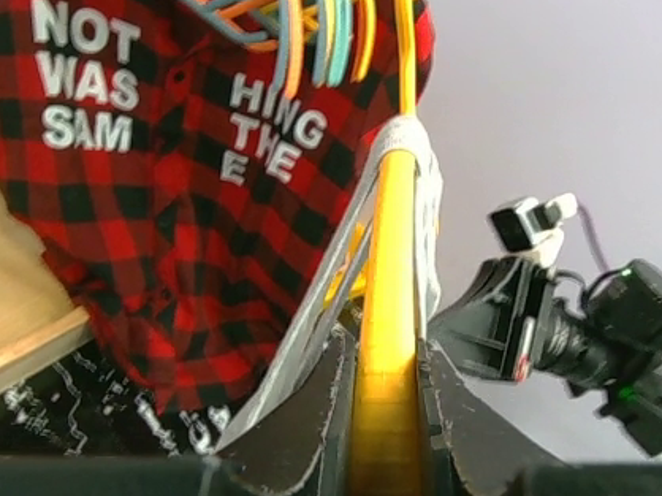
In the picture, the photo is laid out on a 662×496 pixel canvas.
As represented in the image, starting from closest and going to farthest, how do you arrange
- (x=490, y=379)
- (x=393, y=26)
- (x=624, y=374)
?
(x=490, y=379) < (x=624, y=374) < (x=393, y=26)

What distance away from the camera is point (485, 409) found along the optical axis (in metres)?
0.098

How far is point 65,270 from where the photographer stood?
686 millimetres

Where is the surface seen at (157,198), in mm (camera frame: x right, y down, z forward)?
(-187, -53, 700)

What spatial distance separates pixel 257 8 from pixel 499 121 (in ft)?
1.707

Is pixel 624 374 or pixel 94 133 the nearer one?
pixel 624 374

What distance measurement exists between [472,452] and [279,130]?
1.898ft

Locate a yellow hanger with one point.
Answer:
(388,303)

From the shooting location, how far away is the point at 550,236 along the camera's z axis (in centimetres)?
50.4

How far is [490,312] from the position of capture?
1.544ft

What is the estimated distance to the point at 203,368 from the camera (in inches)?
28.60

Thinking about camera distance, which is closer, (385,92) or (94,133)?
(385,92)

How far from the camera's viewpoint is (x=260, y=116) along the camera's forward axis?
64.2cm

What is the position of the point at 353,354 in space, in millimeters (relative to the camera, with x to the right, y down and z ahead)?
(5, 23, 136)

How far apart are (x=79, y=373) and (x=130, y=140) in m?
0.245

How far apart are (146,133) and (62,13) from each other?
0.438 feet

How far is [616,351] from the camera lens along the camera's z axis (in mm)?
494

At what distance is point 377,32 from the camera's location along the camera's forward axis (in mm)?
553
